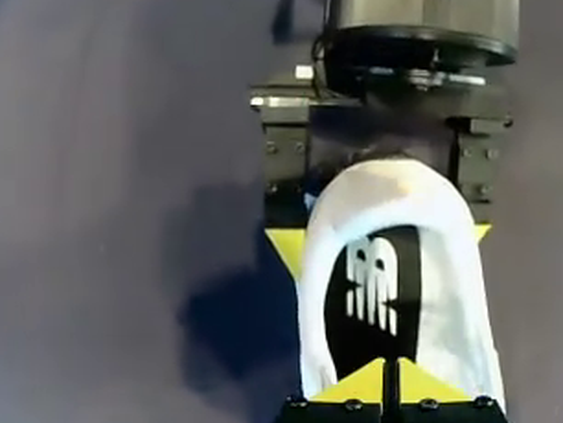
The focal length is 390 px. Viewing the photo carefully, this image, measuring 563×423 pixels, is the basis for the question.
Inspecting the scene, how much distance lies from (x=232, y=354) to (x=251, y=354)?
0.013 metres

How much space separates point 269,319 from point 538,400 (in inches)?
8.48

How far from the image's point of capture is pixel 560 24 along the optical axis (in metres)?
0.225

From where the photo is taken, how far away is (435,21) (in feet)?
0.315

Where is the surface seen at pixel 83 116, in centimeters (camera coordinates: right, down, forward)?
(-15.3, -6.8, 25.9)

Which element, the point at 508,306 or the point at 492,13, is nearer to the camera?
the point at 492,13

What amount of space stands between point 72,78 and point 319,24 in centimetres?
19.3

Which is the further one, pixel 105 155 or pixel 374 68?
pixel 105 155

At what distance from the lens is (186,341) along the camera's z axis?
250 mm

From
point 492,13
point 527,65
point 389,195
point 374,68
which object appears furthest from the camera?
point 527,65

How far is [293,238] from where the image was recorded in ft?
0.626

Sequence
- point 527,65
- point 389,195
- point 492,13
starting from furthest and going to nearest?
point 527,65, point 389,195, point 492,13

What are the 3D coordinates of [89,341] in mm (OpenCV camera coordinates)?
(-152, 93, 258)

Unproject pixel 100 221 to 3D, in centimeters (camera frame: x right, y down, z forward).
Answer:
(-13.2, 0.6, 25.7)

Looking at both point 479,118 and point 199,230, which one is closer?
point 479,118

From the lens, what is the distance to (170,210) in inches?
9.89

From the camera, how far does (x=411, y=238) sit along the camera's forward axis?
198 mm

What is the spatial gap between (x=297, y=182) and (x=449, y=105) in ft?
0.269

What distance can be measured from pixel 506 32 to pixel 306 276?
0.120 meters

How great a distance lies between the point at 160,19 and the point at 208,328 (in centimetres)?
21.8

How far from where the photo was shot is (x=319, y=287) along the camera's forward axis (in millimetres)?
157

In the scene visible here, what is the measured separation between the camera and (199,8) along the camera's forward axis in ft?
0.822

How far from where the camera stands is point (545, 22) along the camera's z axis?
22.6cm
